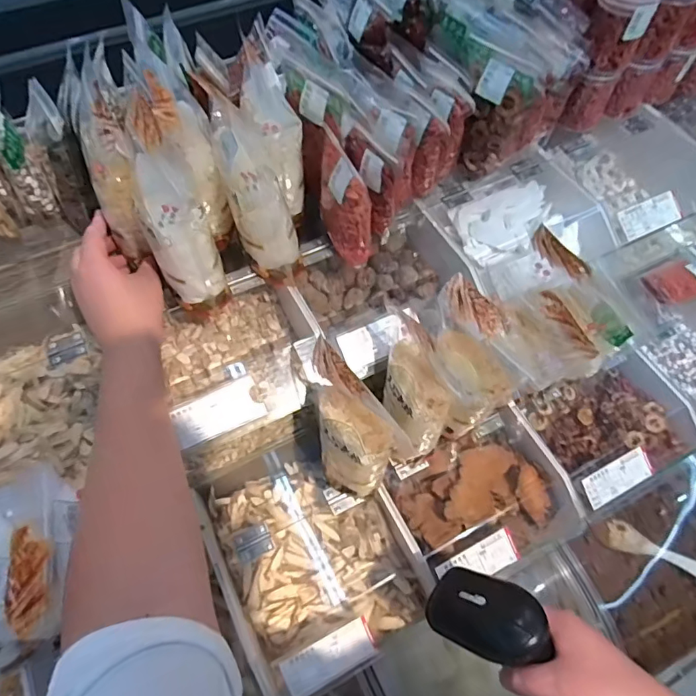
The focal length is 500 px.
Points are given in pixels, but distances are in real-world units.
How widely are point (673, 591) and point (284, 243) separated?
2.807ft

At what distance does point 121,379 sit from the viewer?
0.416 meters

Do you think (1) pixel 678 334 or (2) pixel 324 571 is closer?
(2) pixel 324 571

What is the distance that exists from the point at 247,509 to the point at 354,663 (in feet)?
0.678

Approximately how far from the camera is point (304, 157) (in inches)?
22.11

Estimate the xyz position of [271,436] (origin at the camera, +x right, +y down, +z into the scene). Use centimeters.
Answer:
(-8.9, 10.3, 57.2)

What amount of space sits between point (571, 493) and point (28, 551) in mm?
540

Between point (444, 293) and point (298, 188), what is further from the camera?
point (298, 188)

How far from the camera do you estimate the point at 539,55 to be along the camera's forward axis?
579 millimetres

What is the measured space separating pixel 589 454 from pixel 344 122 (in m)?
0.510

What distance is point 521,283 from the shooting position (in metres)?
0.559

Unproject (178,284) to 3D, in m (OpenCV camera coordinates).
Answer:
(-0.169, -0.062, 0.493)

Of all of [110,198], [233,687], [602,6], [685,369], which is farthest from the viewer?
[685,369]

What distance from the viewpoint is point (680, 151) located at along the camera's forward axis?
2.333 ft

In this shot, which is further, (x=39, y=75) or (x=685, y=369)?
(x=685, y=369)

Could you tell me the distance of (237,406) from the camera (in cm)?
49.9

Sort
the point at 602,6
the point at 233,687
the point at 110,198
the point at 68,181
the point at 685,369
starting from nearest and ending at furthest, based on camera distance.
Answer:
the point at 233,687, the point at 110,198, the point at 68,181, the point at 602,6, the point at 685,369

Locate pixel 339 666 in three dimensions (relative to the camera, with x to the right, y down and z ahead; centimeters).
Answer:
(-0.9, 32.2, 48.7)

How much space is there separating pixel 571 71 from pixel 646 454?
0.461 metres

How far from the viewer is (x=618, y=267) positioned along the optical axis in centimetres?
68.5

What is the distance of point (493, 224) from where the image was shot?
0.645 meters

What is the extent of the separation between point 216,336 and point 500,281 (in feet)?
1.138

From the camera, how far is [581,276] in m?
0.483
